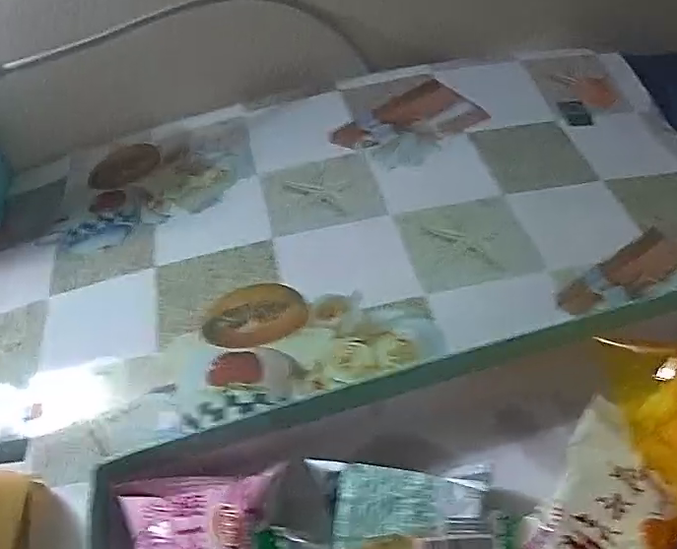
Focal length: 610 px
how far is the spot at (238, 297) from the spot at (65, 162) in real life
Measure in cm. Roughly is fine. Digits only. 21
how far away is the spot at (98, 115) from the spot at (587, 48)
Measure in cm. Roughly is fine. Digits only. 39
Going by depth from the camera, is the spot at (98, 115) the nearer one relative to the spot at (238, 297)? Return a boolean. False
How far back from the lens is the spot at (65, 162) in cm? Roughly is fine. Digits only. 42
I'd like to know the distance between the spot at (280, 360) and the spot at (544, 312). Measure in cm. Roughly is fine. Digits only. 13
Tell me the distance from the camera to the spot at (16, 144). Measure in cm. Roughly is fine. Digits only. 41
